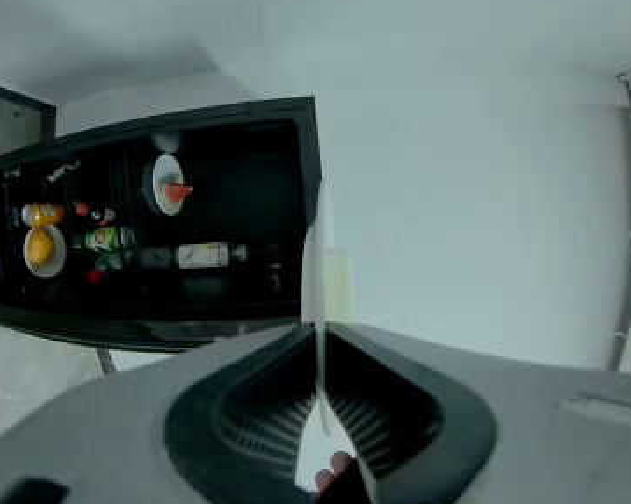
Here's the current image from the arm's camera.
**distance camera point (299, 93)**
740 millimeters

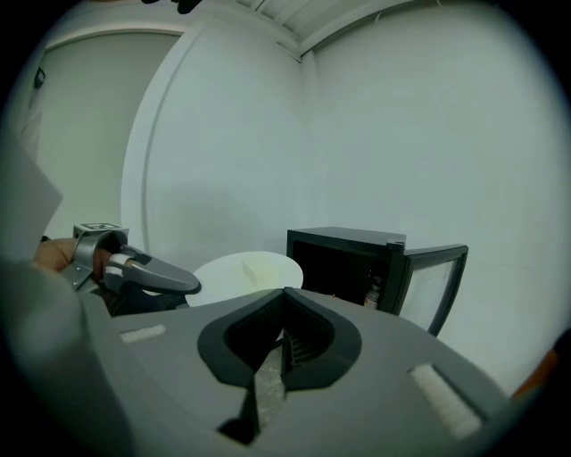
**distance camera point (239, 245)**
684 millimeters

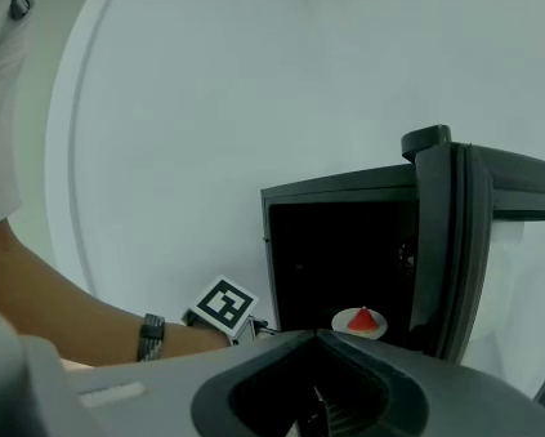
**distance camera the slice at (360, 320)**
411 millimeters

